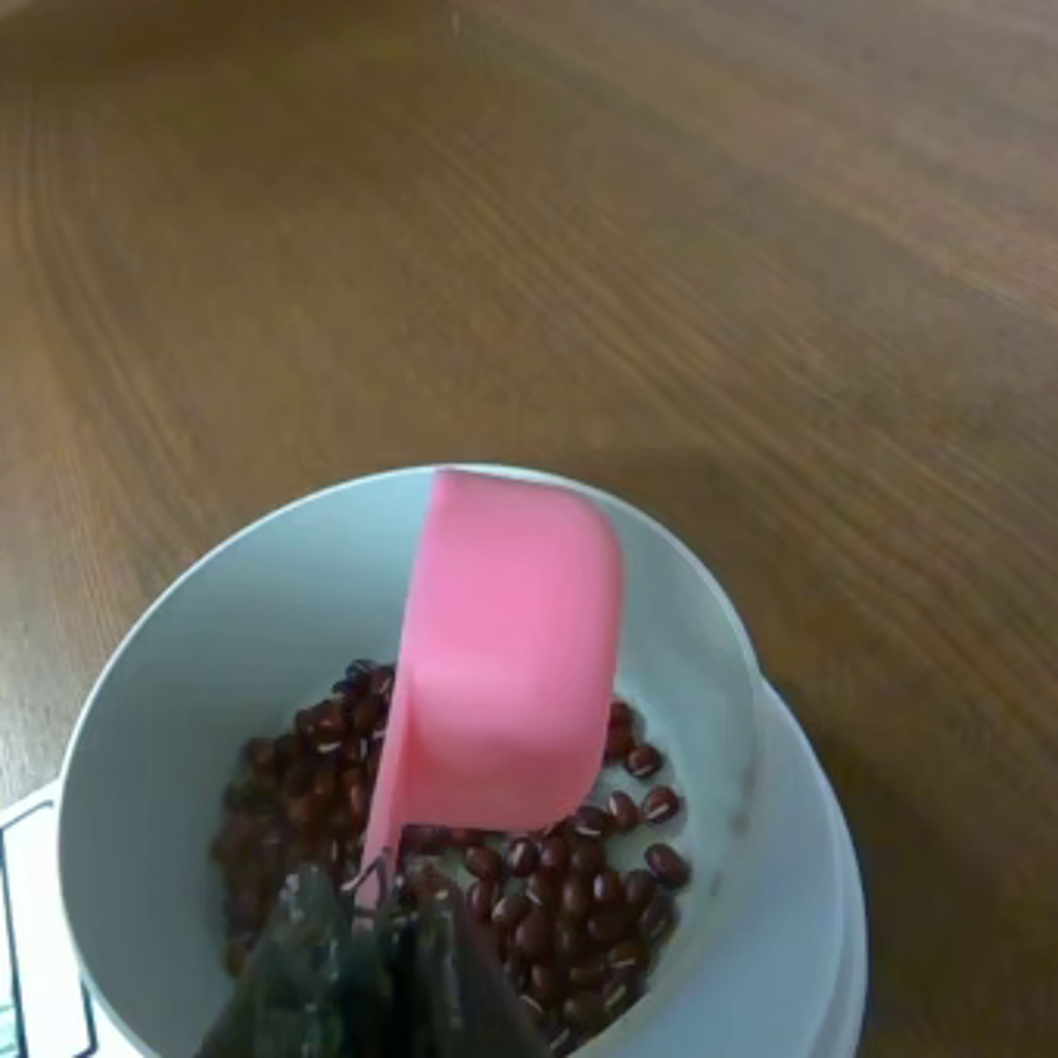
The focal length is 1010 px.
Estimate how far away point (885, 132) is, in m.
0.38
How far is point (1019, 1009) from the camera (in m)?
0.19
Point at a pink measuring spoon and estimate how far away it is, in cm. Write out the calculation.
Pixel: (514, 580)
Edges: (478, 826), (538, 483)
Apparent span = sqrt((538 - 478)**2 + (826 - 483)**2) = 348 px
True span ~ 4.2 cm
Depth = focal length * true span / apparent span = 1010 * 4.2 / 348 = 12.2 cm
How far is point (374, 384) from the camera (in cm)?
36.6
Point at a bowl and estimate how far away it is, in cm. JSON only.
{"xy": [287, 602], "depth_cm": 21.3}
